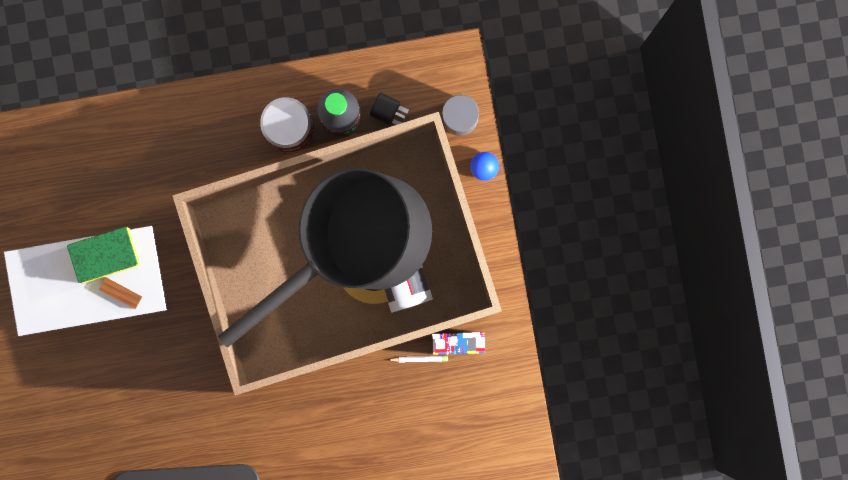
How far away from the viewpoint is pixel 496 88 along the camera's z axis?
4.626 meters

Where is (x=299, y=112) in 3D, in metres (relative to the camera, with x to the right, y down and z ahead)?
(-0.181, -0.186, 3.673)

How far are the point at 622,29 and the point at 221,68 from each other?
740mm

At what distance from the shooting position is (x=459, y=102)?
12.147 ft

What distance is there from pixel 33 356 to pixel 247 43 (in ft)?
3.430

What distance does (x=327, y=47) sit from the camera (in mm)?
4629

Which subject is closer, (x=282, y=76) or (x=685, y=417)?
(x=282, y=76)

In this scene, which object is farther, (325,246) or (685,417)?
(685,417)

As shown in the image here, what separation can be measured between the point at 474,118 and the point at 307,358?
0.439m

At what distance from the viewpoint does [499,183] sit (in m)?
3.778

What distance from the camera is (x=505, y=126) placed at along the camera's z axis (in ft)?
15.168

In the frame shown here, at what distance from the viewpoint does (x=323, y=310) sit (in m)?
3.769

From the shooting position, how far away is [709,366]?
4400mm

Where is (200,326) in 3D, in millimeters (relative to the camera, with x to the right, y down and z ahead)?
(-335, 130, 3772)

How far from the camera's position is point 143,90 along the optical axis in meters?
3.785

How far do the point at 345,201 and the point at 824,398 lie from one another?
1315 mm

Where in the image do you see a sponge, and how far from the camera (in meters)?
[103,255], 3.580 meters

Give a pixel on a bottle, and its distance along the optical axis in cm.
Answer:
(339, 113), 355.1 cm
